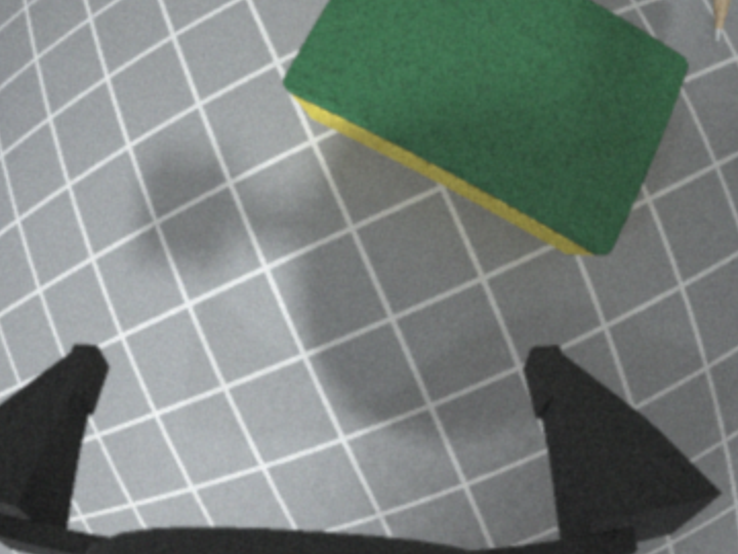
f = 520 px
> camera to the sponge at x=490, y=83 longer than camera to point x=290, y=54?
no
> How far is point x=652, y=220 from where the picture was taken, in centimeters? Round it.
Its depth is about 14 centimeters.
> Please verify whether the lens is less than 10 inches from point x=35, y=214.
yes
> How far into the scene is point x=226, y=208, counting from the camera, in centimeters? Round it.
It's roughly 16 centimeters from the lens.
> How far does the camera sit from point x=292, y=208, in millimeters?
Point x=292, y=208 sits about 157 millimeters away.
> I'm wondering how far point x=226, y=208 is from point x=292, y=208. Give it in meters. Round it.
They're about 0.02 meters apart.
